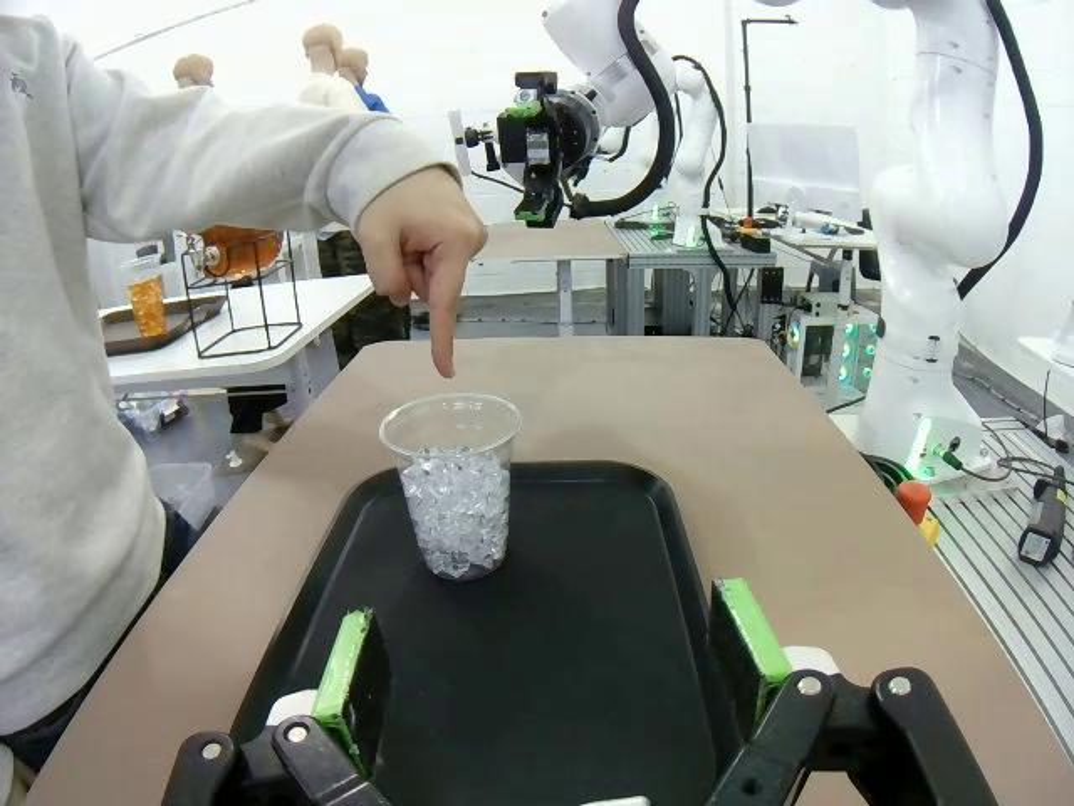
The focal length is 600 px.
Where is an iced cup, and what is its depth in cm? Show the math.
Position in the image: (460, 521)
Edges: (449, 395), (449, 578)
Size in the image = 578 − 395 = 183 px
Physical size ≈ 12.7 cm
Distance = focal length × physical size / size in the image = 600 × 12.7 / 183 = 41.6 cm
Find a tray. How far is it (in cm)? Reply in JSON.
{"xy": [554, 680], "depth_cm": 32.8}
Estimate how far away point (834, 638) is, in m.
0.343
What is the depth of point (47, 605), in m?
0.321
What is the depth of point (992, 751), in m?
0.244
